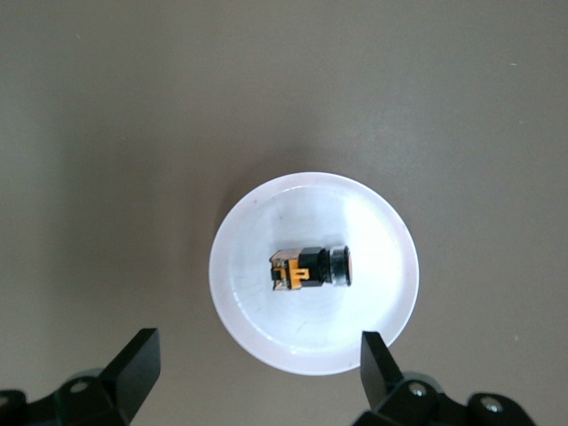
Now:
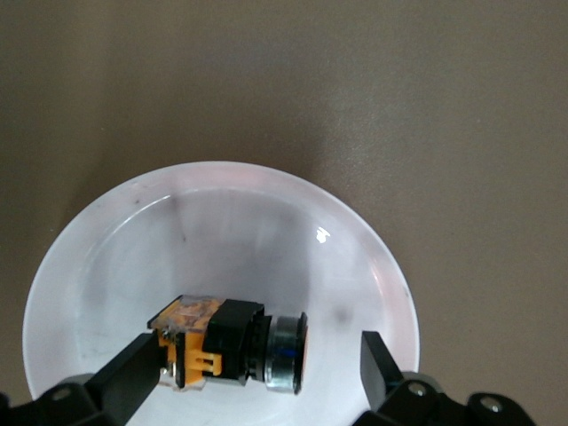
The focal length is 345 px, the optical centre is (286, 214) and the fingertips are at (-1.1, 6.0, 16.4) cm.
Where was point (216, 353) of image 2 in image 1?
[306, 268]
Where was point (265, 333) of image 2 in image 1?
[328, 257]
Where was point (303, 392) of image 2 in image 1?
[353, 285]
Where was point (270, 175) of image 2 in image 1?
[321, 176]
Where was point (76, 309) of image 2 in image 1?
[230, 264]
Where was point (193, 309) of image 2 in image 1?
[288, 254]
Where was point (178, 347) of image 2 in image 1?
[286, 268]
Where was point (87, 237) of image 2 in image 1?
[233, 224]
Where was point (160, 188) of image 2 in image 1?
[265, 193]
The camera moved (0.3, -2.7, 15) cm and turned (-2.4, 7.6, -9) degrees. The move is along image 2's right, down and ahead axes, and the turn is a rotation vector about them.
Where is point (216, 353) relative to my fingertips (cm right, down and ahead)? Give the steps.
In image 1: (306, 268)
Lens distortion: small
Without the rotation = (306, 268) rotated by (2.4, -7.6, 9) degrees = (253, 252)
Disparity in y = 252 - 353 = -101 px
Pixels from centre = 252 - 214 = 38 px
Depth = (focal length · move down - pixels from centre · move ahead) / disparity = (345 · (-2.7) - 38 · 15) / (-101) = (-931.5 - 570) / (-101) = -1501.5 / (-101) = 14.9 cm
Right of the camera = (x - centre x) · depth / focal length = (216 - 286) · 14.9 / 345 = -3.0 cm
Down from the camera = (y - centre y) · depth / focal length = (353 - 214) · 14.9 / 345 = 6.0 cm
Offset = (right, down, depth) - fingertips = (-3.0, 6.0, 14.9) - (-1.1, 6.0, 16.4) = (-1.9, 0.0, -1.5) cm
Between the fingers? yes
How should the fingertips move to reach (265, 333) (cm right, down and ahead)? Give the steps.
In image 1: (328, 257)
Lens distortion: small
Without the rotation = (328, 257) rotated by (2.4, -7.6, 9) degrees = (276, 245)
Disparity in y = 245 - 333 = -88 px
Pixels from centre = 245 - 214 = 31 px
Depth = (focal length · move down - pixels from centre · move ahead) / disparity = (345 · (-2.7) - 31 · 15) / (-88) = (-931.5 - 465) / (-88) = -1396.5 / (-88) = 15.9 cm
Right of the camera = (x - centre x) · depth / focal length = (265 - 286) · 15.9 / 345 = -1.0 cm
Down from the camera = (y - centre y) · depth / focal length = (333 - 214) · 15.9 / 345 = 5.5 cm
Offset = (right, down, depth) - fingertips = (-1.0, 5.5, 15.9) - (-1.1, 6.0, 16.4) = (0.1, -0.5, -0.5) cm
Between the fingers? yes
